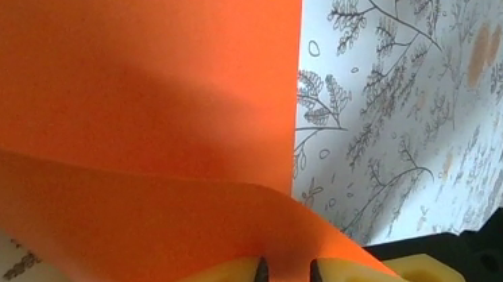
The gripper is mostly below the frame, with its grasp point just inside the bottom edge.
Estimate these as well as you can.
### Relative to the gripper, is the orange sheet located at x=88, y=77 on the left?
Yes

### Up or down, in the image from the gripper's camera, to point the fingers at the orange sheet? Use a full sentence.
As shown by the wrist cam, the gripper reaches the orange sheet in aim by moving up.

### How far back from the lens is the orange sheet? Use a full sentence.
The orange sheet sits 7.6 centimetres from the camera.

